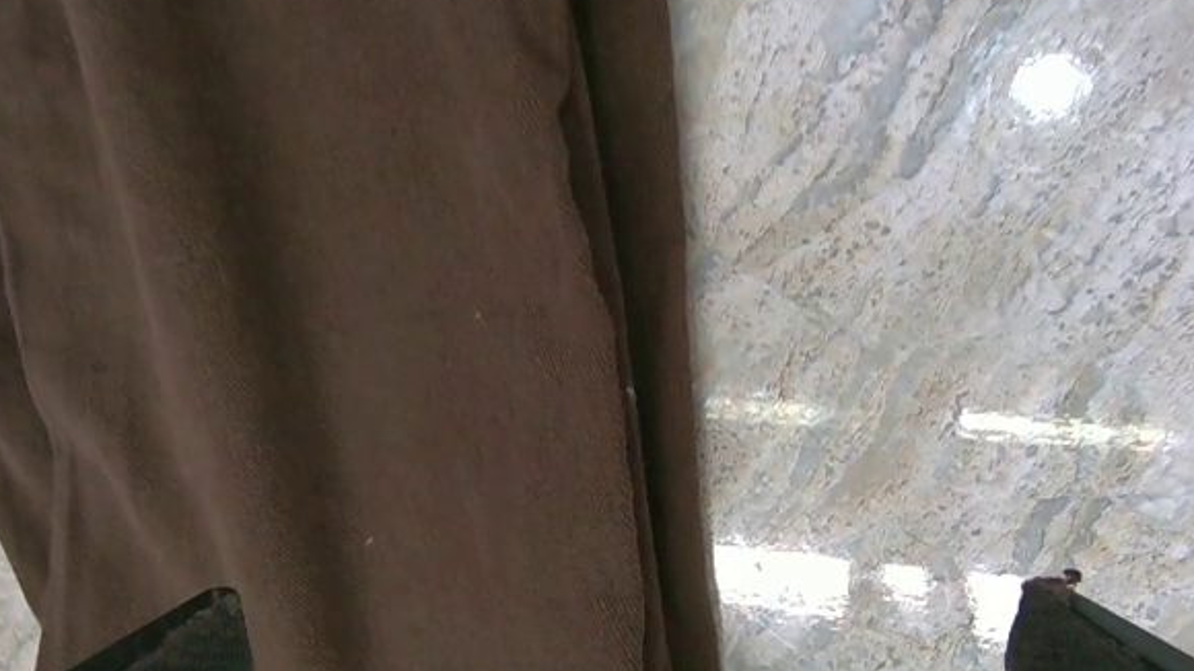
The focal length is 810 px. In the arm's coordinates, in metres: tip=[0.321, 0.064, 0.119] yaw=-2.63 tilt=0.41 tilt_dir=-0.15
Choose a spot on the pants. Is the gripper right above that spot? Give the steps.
Pants: pixel (318, 311)
Where the gripper would land: (771, 385)
Offset right in the picture ≈ -0.122 m
Offset up in the picture ≈ 0.016 m
Picture right, in the arm's axes = (cos(yaw), sin(yaw)) = (cos(-2.63), sin(-2.63)) = (-0.872, -0.490)
Picture up, in the arm's axes = (-sin(yaw), cos(yaw)) = (0.490, -0.872)
Move = offset right * picture right + offset up * picture up = -0.122 * (-0.872, -0.490) + 0.016 * (0.490, -0.872) = (0.114, 0.046) m
Target = tip + move = (0.321, 0.064) + (0.114, 0.046) = (0.435, 0.110) m
Length of the move = sqrt(0.114^2 + 0.046^2) = 0.123 m
Lined up (within 0.02 m)? 0.123 >= 0.02, so no
